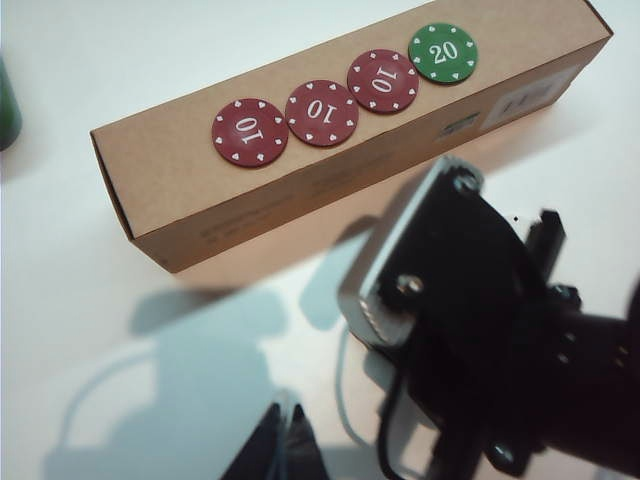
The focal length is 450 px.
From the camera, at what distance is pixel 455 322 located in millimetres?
160

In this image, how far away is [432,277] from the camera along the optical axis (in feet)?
0.502

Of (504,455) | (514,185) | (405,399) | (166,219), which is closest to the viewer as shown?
(504,455)

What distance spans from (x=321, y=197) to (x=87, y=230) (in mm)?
148

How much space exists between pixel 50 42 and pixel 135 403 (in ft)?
0.838

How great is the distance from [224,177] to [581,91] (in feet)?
0.891

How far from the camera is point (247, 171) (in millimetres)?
230

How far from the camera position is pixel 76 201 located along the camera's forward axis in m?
0.290

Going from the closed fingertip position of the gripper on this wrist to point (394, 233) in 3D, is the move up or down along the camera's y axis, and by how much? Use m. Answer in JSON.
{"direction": "up", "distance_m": 0.041}

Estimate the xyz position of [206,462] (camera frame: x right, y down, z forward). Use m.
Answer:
(-0.068, 0.123, 0.253)

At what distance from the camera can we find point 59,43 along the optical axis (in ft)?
1.052

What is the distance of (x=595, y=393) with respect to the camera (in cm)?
16.1

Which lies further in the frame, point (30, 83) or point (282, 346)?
point (30, 83)

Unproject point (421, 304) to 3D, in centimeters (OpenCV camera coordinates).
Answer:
(3.1, 2.1, 15.0)

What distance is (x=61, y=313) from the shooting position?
0.271 meters

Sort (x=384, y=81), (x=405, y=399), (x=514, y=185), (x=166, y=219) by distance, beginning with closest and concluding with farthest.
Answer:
(x=166, y=219) < (x=384, y=81) < (x=405, y=399) < (x=514, y=185)

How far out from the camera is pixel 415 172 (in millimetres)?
309

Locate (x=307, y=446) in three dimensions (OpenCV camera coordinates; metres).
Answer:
(-0.004, 0.037, 0.082)

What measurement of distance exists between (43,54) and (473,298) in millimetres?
331

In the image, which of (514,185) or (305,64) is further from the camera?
(514,185)

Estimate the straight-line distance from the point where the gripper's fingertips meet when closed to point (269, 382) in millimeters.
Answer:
179

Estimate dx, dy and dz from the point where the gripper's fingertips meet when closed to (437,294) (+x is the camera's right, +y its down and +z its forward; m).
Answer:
(0.046, -0.020, 0.059)

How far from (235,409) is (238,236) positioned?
100 millimetres

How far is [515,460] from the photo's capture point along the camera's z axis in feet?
0.591

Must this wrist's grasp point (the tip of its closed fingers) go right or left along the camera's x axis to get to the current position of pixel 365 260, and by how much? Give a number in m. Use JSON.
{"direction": "right", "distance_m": 0.022}

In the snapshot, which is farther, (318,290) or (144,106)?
(144,106)

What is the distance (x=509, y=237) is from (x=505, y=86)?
0.130m
